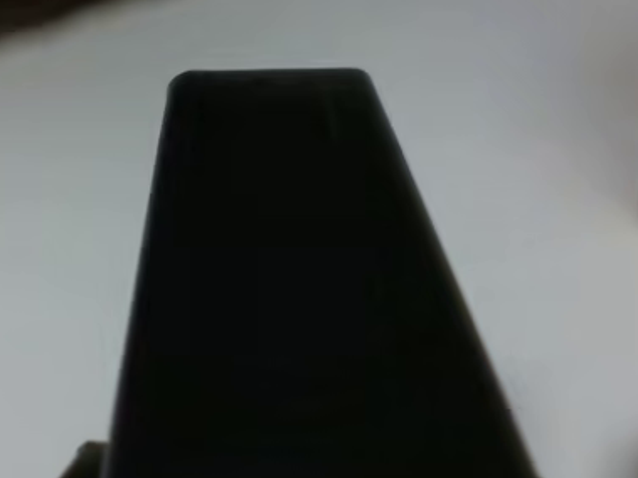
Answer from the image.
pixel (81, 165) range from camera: 27cm
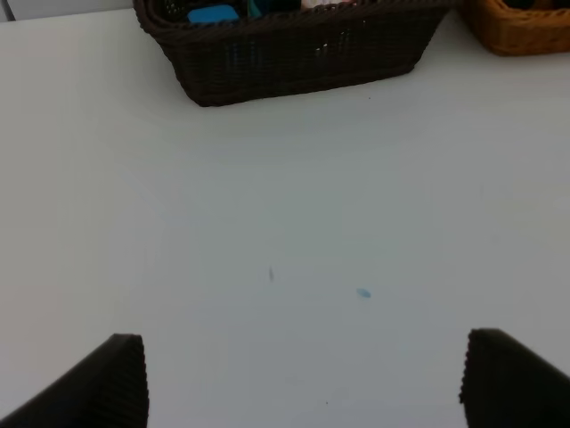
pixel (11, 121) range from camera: 52cm
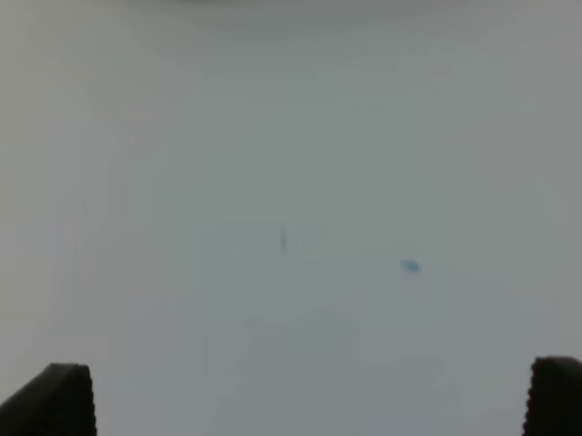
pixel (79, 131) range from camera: 46cm
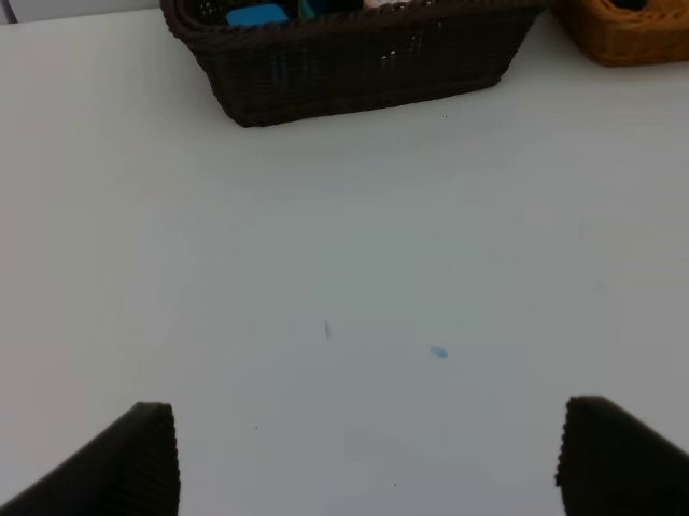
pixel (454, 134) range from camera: 54cm
